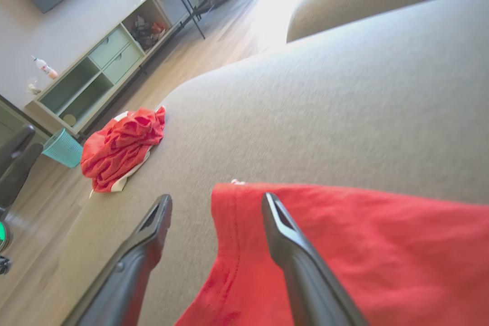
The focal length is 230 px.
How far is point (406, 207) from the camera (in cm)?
11.8
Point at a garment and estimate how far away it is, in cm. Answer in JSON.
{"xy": [118, 145], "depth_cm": 34.9}
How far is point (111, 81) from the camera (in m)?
1.871
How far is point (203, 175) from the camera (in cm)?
26.0
